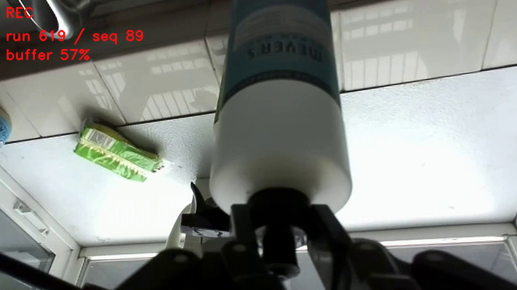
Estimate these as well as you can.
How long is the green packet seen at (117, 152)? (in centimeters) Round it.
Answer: 13 cm
